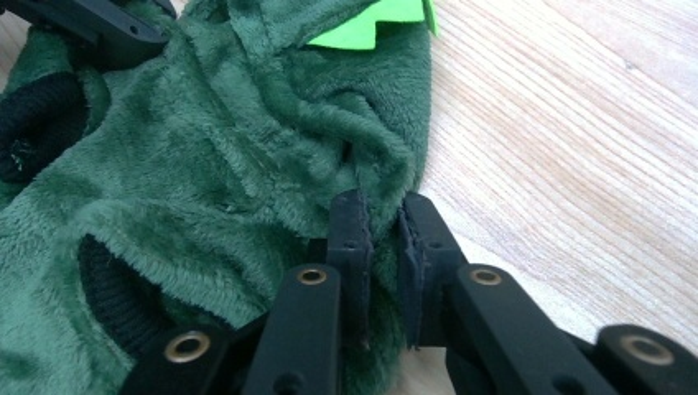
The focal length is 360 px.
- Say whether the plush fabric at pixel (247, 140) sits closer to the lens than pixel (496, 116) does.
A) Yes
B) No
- A) Yes
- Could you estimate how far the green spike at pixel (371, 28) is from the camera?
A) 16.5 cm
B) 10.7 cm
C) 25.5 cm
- B) 10.7 cm
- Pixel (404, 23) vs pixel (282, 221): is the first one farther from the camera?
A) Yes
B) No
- A) Yes
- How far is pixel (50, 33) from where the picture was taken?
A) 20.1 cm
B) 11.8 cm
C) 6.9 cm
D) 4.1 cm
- B) 11.8 cm
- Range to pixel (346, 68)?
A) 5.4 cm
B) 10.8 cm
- B) 10.8 cm
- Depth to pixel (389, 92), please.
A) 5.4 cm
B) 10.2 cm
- B) 10.2 cm
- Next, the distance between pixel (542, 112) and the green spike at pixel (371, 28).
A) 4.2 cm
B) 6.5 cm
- B) 6.5 cm
